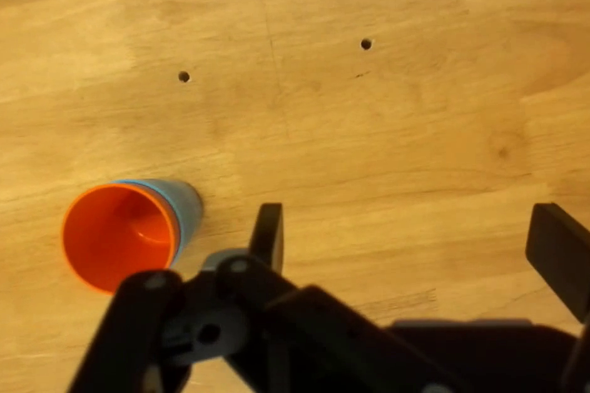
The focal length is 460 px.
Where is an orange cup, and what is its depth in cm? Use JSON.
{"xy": [113, 243], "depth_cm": 36.3}
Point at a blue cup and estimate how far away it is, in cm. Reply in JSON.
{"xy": [188, 204], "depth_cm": 36.8}
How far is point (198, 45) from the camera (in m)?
0.398
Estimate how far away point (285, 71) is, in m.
0.397
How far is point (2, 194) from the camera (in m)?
0.422
